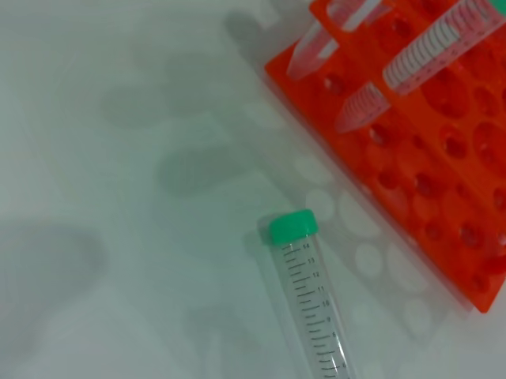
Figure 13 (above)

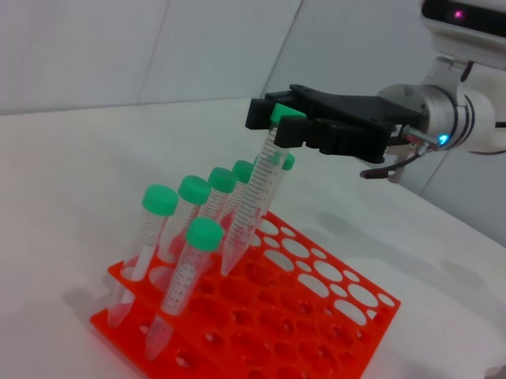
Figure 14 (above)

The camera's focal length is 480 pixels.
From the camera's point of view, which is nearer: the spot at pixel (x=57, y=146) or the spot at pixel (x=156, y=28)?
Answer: The spot at pixel (x=57, y=146).
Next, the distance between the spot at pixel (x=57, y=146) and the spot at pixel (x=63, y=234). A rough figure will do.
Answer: ~155 millimetres.
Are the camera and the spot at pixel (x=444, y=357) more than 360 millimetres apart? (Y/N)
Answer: Y.
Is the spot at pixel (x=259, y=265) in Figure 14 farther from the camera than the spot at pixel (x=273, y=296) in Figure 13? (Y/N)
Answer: Y.
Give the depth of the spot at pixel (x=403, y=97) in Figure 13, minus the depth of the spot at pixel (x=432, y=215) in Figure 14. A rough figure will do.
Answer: -665 millimetres.
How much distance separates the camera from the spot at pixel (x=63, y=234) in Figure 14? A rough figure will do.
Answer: ~416 millimetres.
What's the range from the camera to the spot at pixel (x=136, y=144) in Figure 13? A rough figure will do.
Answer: ~215 millimetres.
